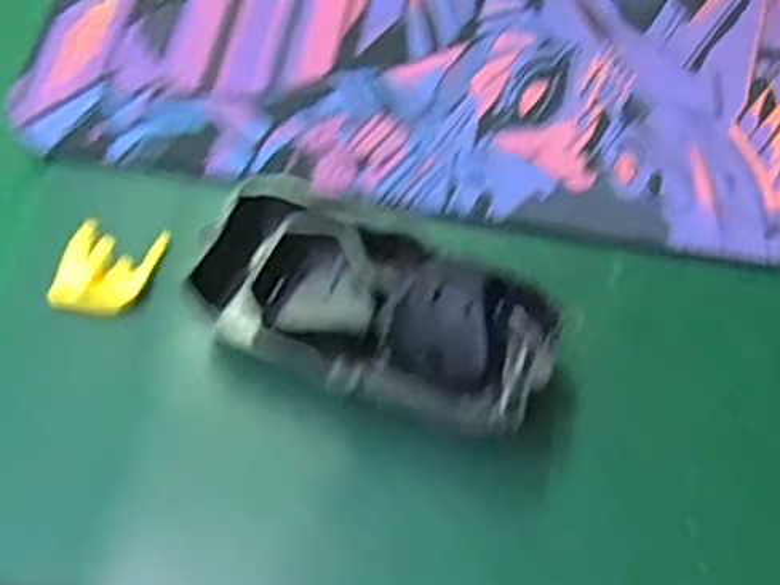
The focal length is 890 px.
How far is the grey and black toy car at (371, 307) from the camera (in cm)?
28.2
